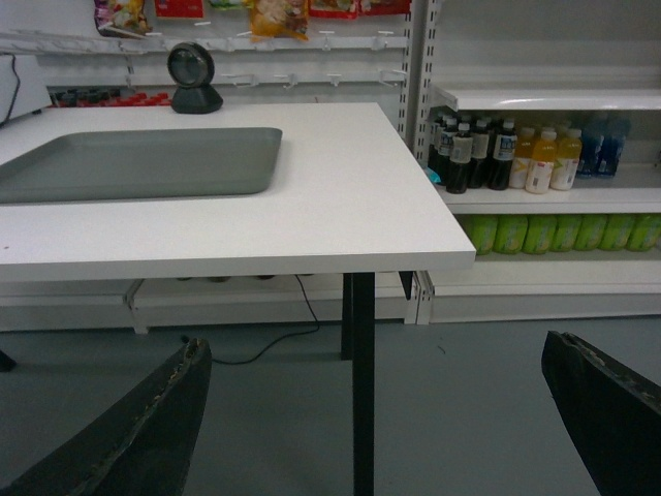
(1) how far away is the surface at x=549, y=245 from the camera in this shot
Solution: about 58.6 in
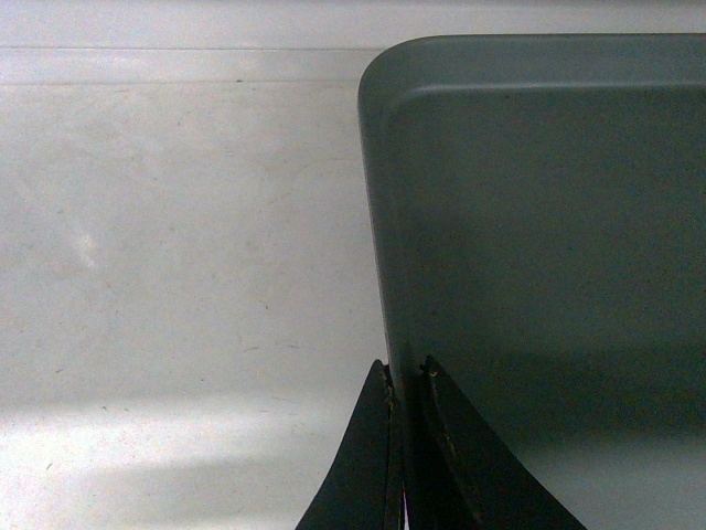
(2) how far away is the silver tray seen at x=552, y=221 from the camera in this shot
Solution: about 5.2 in
